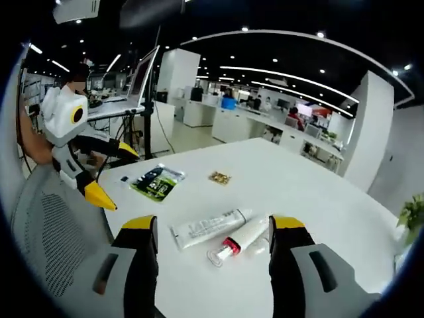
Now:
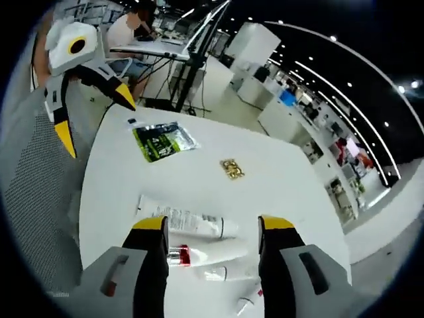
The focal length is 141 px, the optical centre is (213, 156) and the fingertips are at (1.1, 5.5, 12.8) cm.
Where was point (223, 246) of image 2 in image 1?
[252, 224]
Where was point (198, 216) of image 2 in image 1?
[221, 216]
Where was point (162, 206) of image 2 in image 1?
[192, 224]
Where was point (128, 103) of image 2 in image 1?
[133, 154]
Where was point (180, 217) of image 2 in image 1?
[211, 224]
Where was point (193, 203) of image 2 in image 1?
[210, 212]
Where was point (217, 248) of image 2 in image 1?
[248, 228]
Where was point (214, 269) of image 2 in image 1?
[260, 244]
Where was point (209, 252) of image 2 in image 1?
[244, 233]
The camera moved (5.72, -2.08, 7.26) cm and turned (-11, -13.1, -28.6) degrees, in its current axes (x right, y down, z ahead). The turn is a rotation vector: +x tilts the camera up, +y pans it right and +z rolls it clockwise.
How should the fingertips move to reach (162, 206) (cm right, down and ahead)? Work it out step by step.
Same point in image 1: (192, 224)
Lens distortion: small
With the camera's turn undone = (192, 224) rotated by (11, 13.1, 28.6) degrees = (202, 184)
Disparity in x = 202 - 162 = 40 px
Pixels from centre = 202 - 213 = -11 px
Depth = (focal length × move right - pixels from centre × move ahead) / disparity = (141 × 5.72 - (-11) × 7.26) / 40 = (806.52 - (-79.86)) / 40 = 886.38 / 40 = 22.2 cm
Right of the camera ≈ -8.8 cm
Down from the camera ≈ 8.7 cm
Offset = (right, down, depth) - fingertips = (-8.8, 8.7, 22.2) - (1.1, 5.5, 12.8) = (-9.9, 3.2, 9.4) cm
Between the fingers? no
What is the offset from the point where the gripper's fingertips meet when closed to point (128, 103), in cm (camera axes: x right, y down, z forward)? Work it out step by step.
Same point in image 1: (133, 154)
Lens distortion: too large to triangulate
Estimated depth ≈ 17.1 cm
Right of the camera ≈ -12.6 cm
Down from the camera ≈ -7.9 cm
Offset = (right, down, depth) - fingertips = (-12.6, -7.9, 17.1) - (1.1, 5.5, 12.8) = (-13.7, -13.4, 4.3) cm
Between the fingers? no
